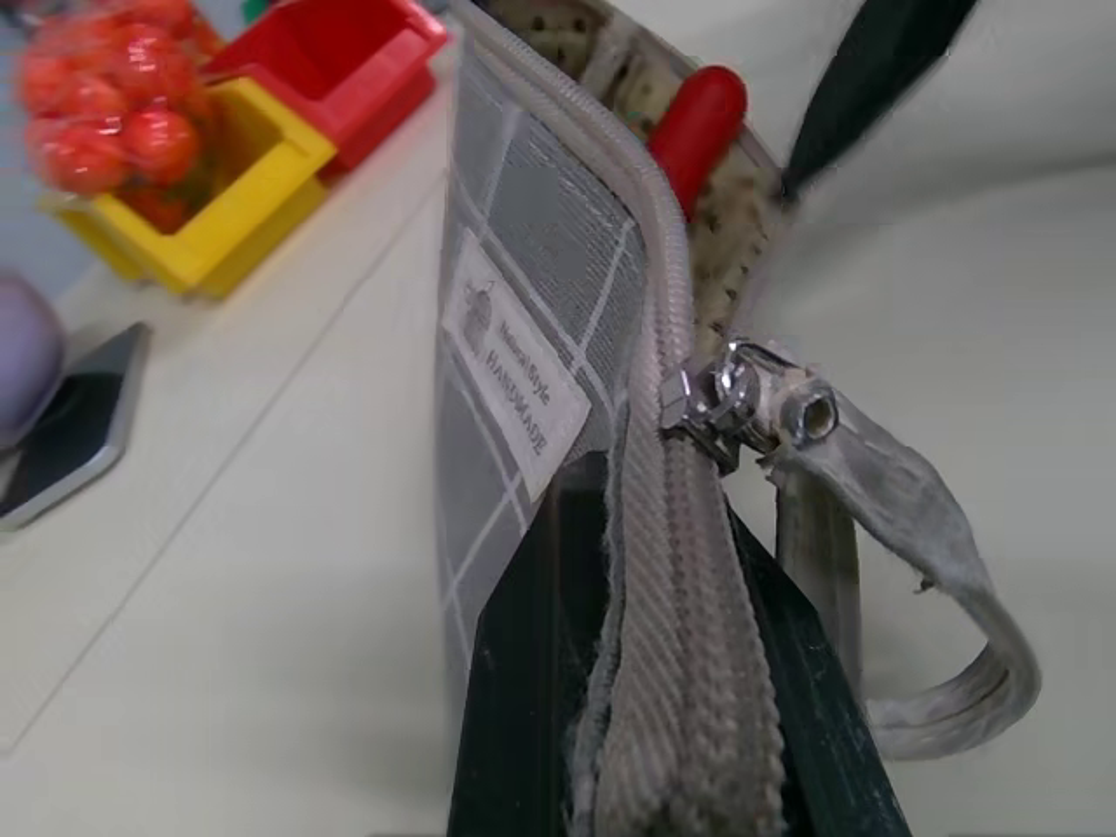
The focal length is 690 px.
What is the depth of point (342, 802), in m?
0.15
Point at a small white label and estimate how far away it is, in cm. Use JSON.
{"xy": [536, 401], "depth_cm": 11.9}
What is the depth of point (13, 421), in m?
0.35
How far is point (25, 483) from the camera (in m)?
0.33
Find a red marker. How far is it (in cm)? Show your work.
Position in the image: (703, 121)
Opposite edges: (663, 118), (725, 153)
Span in pixels = √((725 − 663)² + (153 − 118)²) = 71 px
Physical span ≈ 1.5 cm
Distance = focal length × physical span ÷ span in pixels = 690 × 1.5 ÷ 71 = 14.6 cm
